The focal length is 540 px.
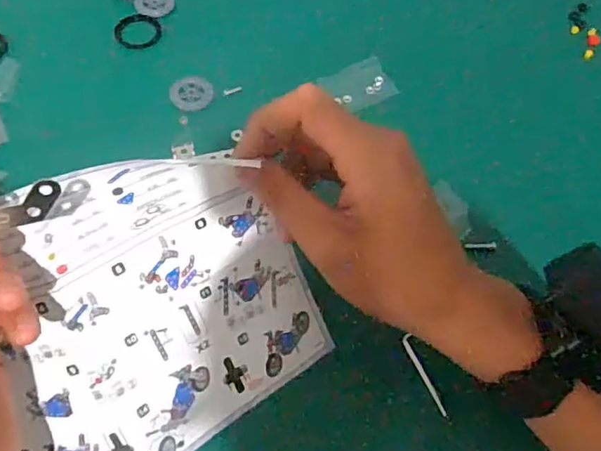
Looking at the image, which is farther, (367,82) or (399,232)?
(367,82)

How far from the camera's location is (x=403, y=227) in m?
0.258

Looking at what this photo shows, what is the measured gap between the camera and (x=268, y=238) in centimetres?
31.1

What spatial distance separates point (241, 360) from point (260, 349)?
0.042 feet

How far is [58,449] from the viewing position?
300mm

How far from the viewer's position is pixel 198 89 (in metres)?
0.417

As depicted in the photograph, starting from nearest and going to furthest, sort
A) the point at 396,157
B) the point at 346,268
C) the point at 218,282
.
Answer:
the point at 396,157 < the point at 346,268 < the point at 218,282

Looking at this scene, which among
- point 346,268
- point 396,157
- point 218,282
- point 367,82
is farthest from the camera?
point 367,82

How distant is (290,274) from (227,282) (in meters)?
0.038

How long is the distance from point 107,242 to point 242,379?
0.113 metres

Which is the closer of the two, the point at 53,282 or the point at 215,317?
the point at 53,282

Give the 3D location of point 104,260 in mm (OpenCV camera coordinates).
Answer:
(-94, 16, 270)

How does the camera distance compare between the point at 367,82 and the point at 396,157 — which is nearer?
the point at 396,157

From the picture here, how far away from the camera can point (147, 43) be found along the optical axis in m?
0.443

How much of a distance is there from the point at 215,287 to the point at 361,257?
85 millimetres

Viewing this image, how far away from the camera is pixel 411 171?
0.825 feet

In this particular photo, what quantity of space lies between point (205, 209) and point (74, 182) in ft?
0.216

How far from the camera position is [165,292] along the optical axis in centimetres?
28.9

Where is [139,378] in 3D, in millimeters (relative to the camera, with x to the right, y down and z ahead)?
(-82, 76, 293)

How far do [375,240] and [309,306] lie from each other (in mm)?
89

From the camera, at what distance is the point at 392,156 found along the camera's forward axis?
248mm

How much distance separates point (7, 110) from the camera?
1.326ft

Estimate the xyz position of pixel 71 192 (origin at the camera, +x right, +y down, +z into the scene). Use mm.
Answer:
(-105, -16, 253)
